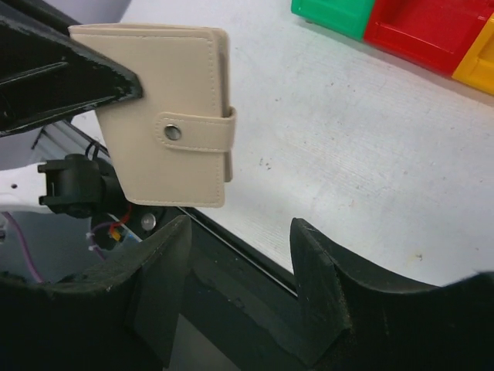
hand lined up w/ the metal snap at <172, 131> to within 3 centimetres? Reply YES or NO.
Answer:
NO
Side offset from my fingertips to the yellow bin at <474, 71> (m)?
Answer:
right: 0.263
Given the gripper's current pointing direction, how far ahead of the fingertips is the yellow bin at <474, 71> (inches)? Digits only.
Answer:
9.3
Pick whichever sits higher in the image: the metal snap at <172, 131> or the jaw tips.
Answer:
the metal snap at <172, 131>
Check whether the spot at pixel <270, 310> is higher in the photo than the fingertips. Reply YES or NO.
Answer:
NO
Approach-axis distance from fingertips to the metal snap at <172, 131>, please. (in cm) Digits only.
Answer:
4.9
